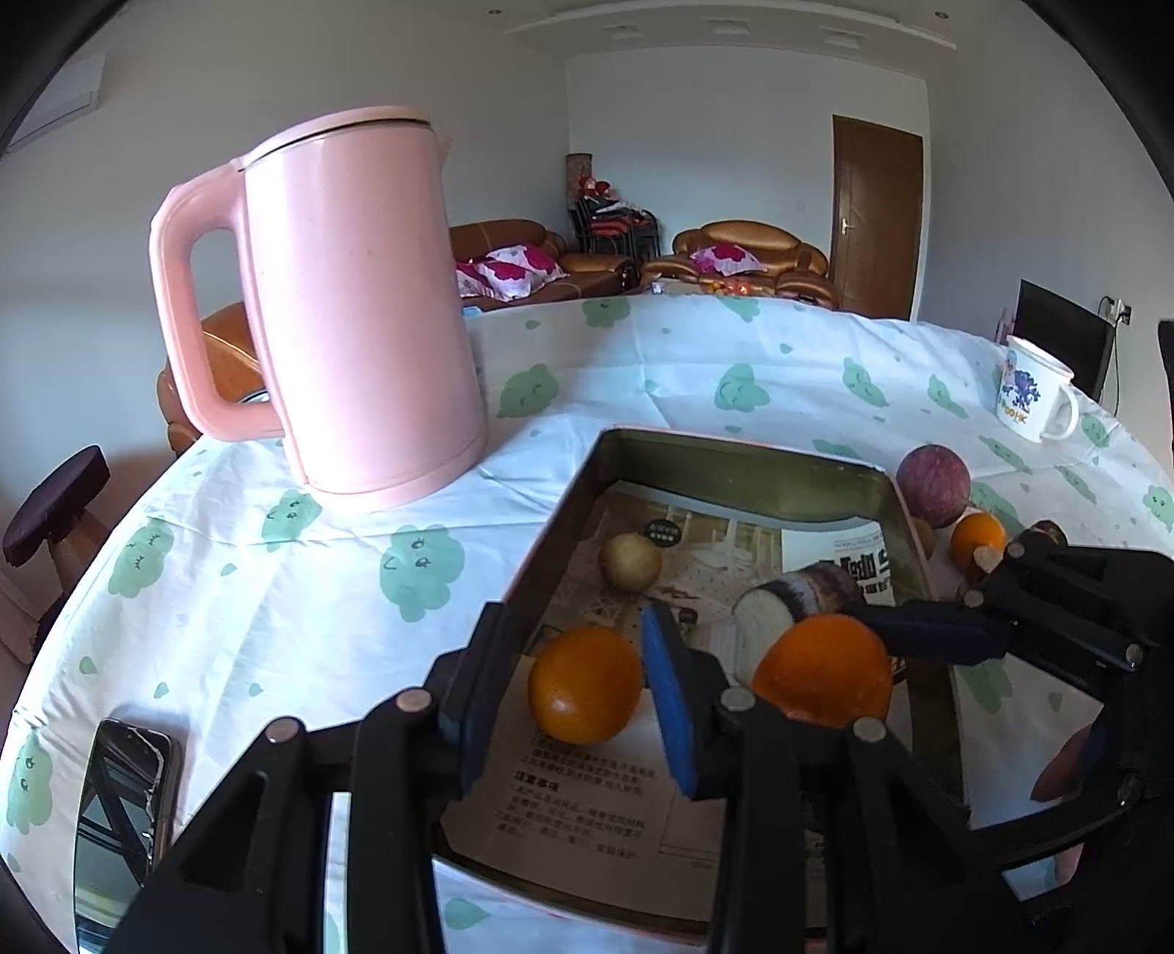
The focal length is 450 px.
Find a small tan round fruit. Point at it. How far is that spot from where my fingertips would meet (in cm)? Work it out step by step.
Where the fingertips would meet: pixel (573, 619), depth ≈ 13.1 cm
Small tan round fruit: pixel (629, 558), depth ≈ 18.2 cm
Ahead = object depth − fingertip depth = 18.2 − 13.1 = 5.1 cm
Right of the fingertips ≈ 2.3 cm
Down from the fingertips ≈ -1.2 cm
Distance = √(ahead² + right² + down²) = √(5.1² + 2.3² + (-1.2)²) = 5.7 cm
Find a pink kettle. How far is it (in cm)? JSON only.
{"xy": [332, 210], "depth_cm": 16.0}
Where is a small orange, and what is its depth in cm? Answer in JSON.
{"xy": [585, 687], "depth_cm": 12.3}
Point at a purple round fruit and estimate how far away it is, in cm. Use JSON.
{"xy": [931, 475], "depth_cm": 19.2}
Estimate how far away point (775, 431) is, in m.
0.31
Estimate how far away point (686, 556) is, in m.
0.21
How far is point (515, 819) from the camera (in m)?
0.12
